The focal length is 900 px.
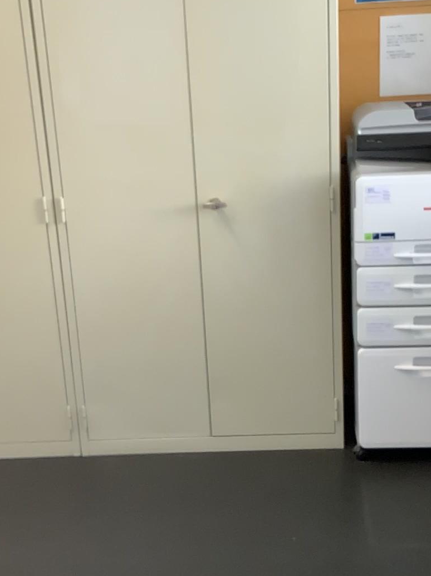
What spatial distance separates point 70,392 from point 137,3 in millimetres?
1414

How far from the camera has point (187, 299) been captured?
10.6 ft

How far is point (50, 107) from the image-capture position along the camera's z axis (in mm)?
3051

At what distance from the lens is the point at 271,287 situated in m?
3.19

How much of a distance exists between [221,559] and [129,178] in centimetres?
130

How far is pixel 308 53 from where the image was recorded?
9.69ft

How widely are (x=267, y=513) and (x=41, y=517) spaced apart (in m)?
0.75

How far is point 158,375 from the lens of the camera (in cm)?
332

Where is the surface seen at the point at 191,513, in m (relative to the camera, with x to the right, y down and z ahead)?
(-0.08, 0.74, 2.98)

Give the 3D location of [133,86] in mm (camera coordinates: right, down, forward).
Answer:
(-274, -675, 3012)

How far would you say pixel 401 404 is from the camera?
10.4 feet

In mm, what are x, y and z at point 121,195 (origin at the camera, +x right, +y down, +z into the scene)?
(-328, -322, 3127)

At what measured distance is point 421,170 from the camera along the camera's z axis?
2.99 m

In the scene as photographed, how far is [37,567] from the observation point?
2.72m

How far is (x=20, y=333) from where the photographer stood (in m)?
3.32
